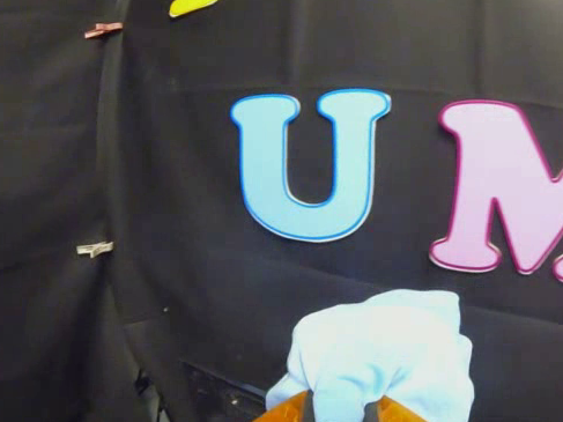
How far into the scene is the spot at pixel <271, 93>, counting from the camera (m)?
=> ~0.71 m
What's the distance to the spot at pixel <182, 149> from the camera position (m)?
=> ~0.87 m
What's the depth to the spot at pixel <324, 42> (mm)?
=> ~628 mm
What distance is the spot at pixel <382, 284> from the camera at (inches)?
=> ~25 in
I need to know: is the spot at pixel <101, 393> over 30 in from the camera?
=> yes
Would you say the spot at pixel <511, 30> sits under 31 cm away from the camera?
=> no
